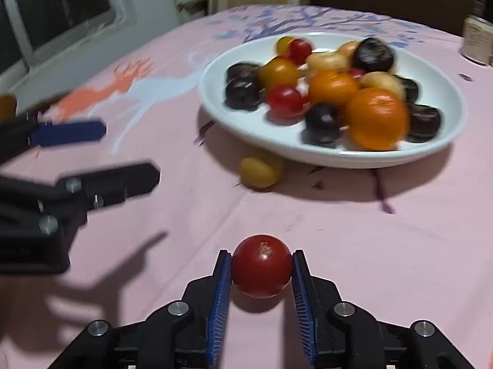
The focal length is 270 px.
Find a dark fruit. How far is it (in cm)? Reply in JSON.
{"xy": [373, 55], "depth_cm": 22.3}
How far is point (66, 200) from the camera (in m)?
0.081
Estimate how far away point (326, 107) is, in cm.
18.5
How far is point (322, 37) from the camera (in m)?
0.311
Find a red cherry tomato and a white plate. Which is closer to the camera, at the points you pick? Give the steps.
Red cherry tomato: at (261, 262), depth: about 10.9 cm
White plate: at (439, 92), depth: about 22.0 cm
Depths: 10.9 < 22.0
Answer: red cherry tomato
